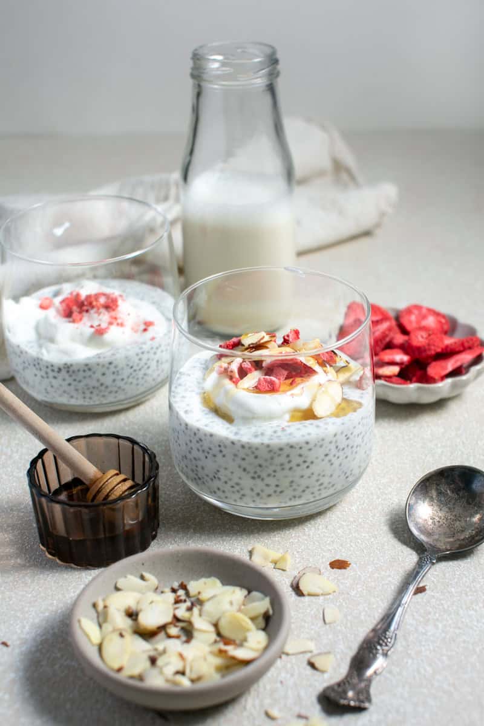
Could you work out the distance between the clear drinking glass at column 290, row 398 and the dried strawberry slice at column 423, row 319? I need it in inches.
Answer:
roughly 6.7 inches
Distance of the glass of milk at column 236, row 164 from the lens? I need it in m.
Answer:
roughly 0.714 metres
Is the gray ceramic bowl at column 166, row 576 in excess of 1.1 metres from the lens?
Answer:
no
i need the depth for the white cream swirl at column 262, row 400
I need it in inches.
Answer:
roughly 21.5 inches
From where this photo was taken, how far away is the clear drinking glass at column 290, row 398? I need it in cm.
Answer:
roughly 54.8 centimetres
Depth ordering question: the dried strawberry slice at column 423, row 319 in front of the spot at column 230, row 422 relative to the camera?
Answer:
no
